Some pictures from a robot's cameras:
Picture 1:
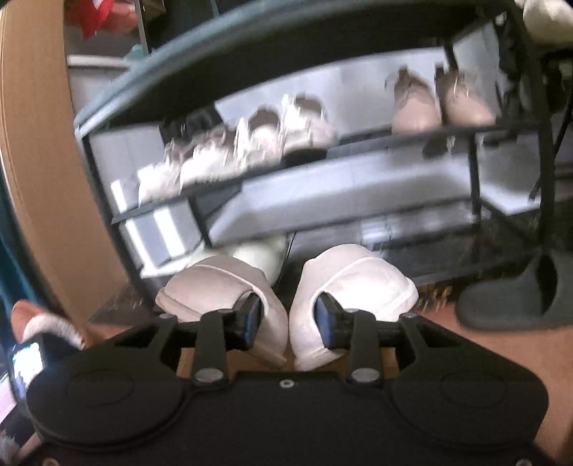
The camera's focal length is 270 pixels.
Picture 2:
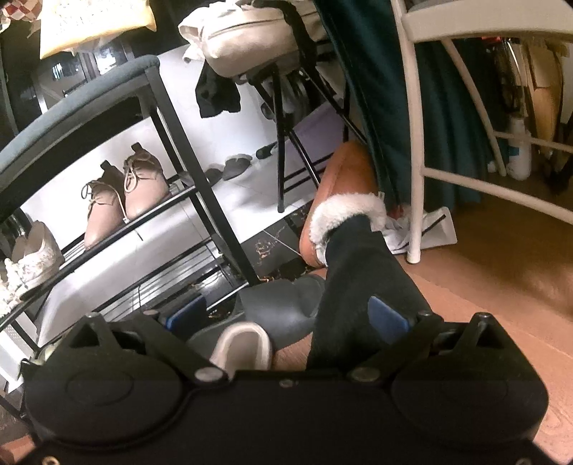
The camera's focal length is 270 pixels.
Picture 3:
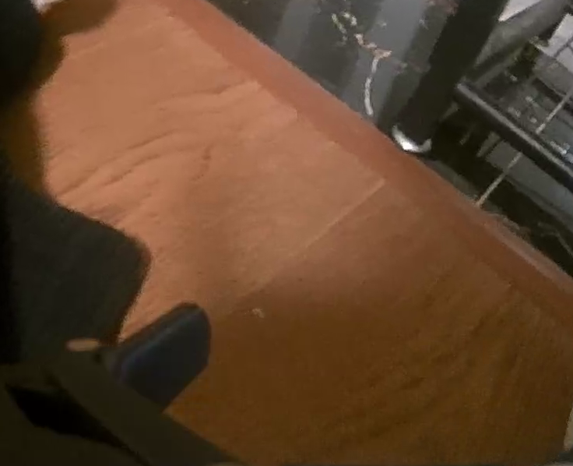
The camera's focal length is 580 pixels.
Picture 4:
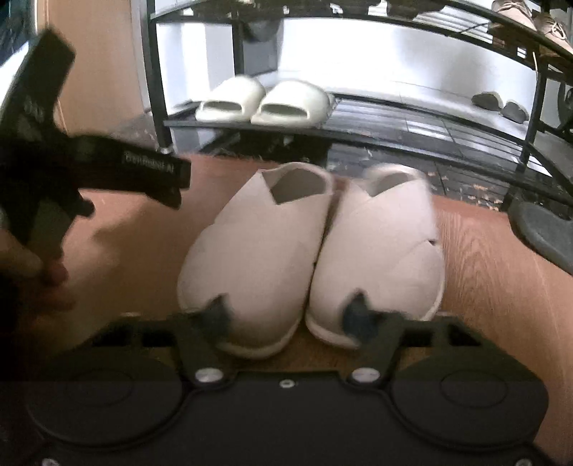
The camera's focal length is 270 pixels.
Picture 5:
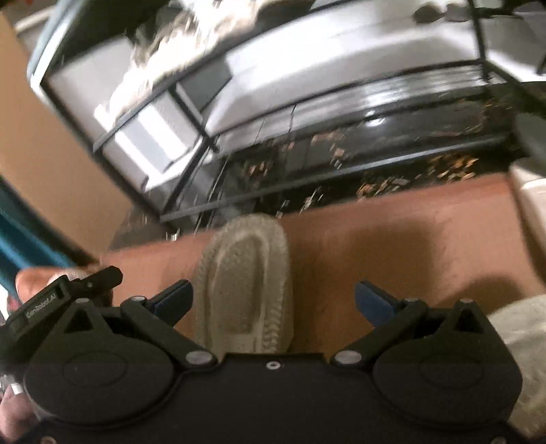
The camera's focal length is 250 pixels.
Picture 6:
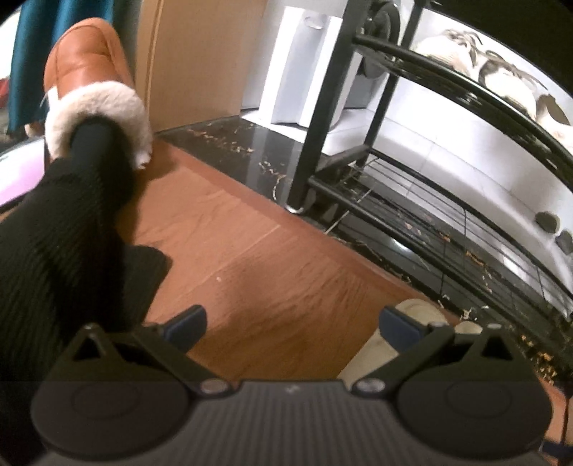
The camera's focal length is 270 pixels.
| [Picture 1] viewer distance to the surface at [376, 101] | 1.433 m |
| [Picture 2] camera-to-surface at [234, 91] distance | 0.542 m |
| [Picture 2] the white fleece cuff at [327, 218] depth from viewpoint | 0.444 m |
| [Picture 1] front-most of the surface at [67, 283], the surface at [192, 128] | the surface at [67, 283] |
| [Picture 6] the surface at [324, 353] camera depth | 0.222 m |
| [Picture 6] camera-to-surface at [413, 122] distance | 1.328 m |
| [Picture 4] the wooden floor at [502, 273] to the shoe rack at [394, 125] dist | 0.447 m |
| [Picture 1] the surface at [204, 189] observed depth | 0.375 m |
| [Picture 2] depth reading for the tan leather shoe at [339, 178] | 0.477 m |
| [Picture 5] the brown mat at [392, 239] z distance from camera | 0.273 m |
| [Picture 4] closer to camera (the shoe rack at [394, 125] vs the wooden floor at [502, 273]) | the wooden floor |
